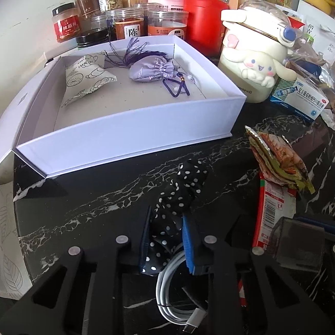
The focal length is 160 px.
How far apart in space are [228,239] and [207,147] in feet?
0.328

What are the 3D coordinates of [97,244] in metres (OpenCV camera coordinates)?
(-0.062, 0.068, 0.118)

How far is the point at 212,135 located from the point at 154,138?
0.068 meters

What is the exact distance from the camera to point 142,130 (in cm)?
13.2

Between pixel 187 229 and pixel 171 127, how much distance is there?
0.291 feet

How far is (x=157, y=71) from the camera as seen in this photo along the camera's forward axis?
0.659ft

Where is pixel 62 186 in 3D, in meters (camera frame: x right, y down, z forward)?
(-0.111, 0.021, 0.141)

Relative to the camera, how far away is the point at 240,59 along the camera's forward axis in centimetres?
14.4

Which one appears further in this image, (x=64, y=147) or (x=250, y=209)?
(x=250, y=209)

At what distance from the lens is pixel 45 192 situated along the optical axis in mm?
136

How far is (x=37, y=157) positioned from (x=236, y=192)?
7.87 inches

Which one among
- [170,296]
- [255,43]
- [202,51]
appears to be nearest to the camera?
[170,296]

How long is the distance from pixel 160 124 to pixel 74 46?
38.6 centimetres

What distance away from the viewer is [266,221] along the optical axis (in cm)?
12.0

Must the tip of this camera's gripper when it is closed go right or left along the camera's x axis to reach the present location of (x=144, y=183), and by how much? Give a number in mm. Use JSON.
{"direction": "left", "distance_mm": 20}

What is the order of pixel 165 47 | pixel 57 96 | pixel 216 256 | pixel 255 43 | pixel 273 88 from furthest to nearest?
pixel 165 47 → pixel 273 88 → pixel 57 96 → pixel 255 43 → pixel 216 256

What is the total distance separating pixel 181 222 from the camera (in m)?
0.105

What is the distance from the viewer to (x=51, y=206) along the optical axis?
0.427 ft

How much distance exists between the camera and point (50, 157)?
122 millimetres

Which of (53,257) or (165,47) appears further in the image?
(165,47)

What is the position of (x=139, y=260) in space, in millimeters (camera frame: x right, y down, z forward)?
(-14, 46, 68)

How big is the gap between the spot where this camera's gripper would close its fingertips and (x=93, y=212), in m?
0.068

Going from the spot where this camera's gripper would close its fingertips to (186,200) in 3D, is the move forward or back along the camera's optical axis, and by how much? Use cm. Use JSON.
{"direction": "back", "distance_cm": 2.1}

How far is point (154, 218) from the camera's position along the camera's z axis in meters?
0.109

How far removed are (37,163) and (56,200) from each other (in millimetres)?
44

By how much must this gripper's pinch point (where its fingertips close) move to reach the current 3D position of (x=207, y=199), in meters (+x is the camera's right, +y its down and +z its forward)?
(0.039, -0.004, 0.013)

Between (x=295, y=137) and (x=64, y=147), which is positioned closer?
(x=64, y=147)
